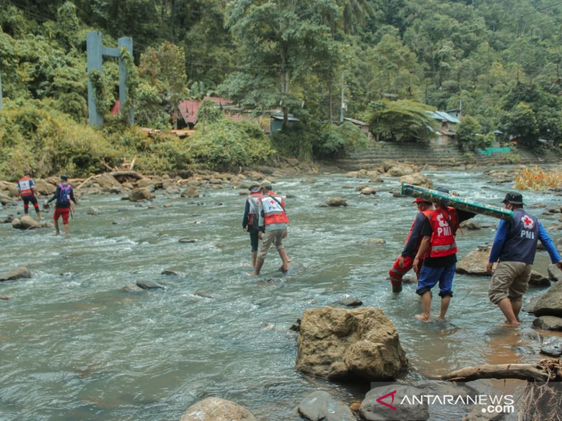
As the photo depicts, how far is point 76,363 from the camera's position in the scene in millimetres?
5413

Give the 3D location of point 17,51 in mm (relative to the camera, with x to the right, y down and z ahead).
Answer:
(-19273, -11599, 35355)

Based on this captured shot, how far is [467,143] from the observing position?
2053 inches

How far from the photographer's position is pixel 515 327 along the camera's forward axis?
6.16 metres

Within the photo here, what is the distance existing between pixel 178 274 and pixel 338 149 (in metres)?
34.7

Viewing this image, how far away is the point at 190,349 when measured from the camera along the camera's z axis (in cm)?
583

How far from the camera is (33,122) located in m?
28.4

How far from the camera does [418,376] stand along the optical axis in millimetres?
4928

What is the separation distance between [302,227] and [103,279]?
7025 millimetres

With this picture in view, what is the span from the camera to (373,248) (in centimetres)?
1144

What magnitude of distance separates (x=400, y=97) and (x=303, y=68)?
88.6 ft

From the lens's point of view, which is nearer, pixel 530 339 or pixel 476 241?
pixel 530 339

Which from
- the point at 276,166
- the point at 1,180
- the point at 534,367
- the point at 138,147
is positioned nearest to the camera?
the point at 534,367

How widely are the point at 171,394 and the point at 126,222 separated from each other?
1175 cm

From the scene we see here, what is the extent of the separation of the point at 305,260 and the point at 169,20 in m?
44.2

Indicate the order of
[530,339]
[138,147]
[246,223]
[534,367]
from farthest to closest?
[138,147] > [246,223] > [530,339] > [534,367]

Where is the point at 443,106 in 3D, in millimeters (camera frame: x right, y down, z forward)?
(23555, -15140, 70862)

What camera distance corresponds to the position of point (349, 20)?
2095 inches

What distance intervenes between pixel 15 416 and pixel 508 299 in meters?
5.58

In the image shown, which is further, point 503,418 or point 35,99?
point 35,99

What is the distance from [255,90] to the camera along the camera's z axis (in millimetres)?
37571

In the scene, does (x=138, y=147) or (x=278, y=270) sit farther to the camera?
(x=138, y=147)

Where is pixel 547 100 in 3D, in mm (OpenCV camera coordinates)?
(30308, -12554, 55821)
